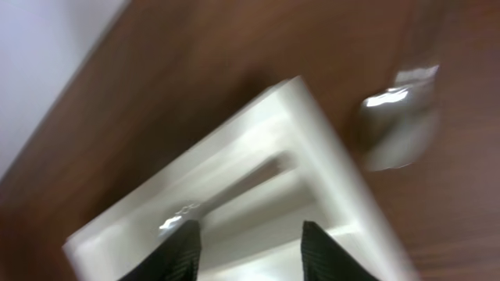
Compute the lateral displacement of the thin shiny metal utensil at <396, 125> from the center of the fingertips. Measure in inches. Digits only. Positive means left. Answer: -4.7
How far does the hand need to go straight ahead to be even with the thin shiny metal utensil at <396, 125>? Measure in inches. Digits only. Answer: 4.7
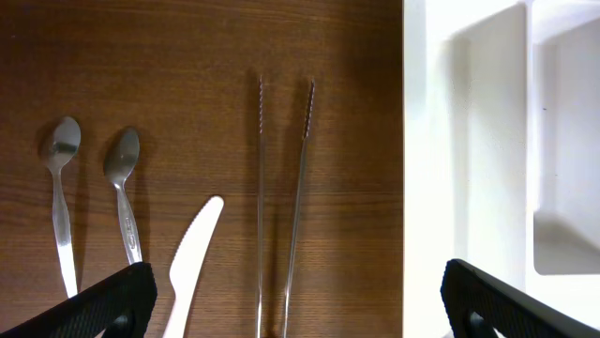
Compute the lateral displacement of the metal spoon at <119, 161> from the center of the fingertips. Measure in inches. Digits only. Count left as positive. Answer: 5.5
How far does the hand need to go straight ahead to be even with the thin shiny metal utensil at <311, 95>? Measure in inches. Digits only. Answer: 7.0
